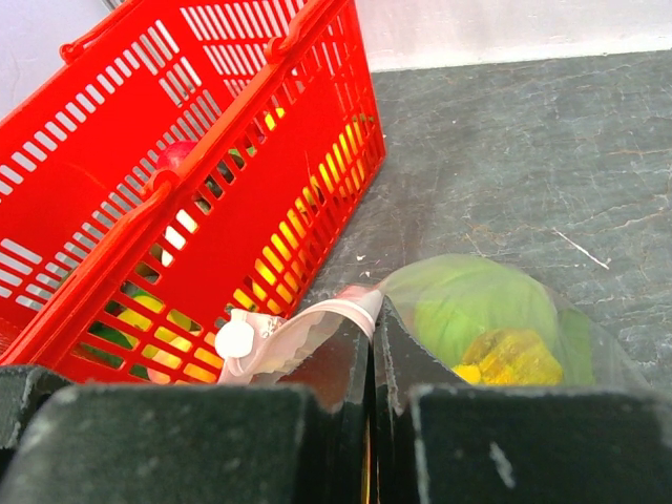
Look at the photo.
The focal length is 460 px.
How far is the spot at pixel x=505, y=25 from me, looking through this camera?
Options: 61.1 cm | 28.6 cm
61.1 cm
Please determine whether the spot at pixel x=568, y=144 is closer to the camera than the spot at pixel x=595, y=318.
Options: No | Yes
No
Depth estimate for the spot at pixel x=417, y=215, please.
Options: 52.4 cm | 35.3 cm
52.4 cm
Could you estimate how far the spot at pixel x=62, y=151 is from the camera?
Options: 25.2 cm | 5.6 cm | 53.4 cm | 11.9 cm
53.4 cm
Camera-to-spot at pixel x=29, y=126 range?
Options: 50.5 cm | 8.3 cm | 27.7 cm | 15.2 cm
50.5 cm
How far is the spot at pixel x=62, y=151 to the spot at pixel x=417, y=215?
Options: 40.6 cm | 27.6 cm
40.6 cm
